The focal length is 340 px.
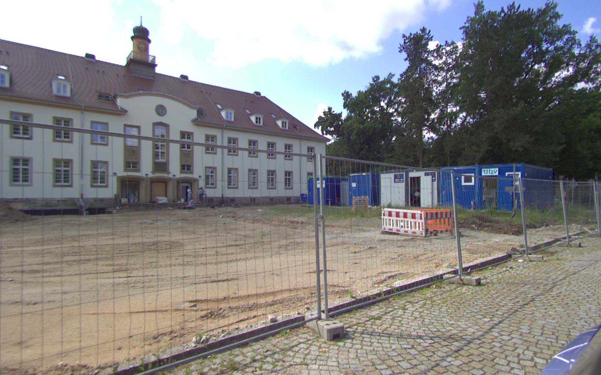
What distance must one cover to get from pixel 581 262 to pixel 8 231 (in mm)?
22794

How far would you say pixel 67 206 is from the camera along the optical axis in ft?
101

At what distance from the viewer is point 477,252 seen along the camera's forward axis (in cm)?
1013

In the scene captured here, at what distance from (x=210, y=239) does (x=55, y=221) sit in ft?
50.0

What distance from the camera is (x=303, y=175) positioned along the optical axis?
49.5 meters

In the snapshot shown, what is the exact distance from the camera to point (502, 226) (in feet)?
50.6

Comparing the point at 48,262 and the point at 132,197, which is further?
the point at 132,197

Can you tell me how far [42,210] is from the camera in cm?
2973

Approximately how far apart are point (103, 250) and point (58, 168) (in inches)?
987

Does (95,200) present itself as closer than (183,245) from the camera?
No

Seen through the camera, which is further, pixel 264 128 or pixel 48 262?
pixel 264 128

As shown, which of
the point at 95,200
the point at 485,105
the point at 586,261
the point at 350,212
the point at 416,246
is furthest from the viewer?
the point at 485,105

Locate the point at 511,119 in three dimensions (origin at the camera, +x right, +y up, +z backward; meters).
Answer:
(21.93, 6.84, -35.89)

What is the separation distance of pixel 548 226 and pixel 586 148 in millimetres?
39490

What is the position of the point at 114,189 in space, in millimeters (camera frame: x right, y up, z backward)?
(-18546, -243, -33485)

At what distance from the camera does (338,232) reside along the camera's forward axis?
1600 centimetres

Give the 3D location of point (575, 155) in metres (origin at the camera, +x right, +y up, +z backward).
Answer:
(37.70, 4.30, -47.45)

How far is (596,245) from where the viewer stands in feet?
34.1

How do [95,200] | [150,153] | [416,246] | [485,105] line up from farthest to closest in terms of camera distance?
[485,105] → [150,153] → [95,200] → [416,246]

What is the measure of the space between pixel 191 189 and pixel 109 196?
874cm

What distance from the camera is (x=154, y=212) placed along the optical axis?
29.4 metres

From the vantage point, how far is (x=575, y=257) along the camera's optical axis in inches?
334

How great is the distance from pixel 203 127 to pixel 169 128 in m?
4.00
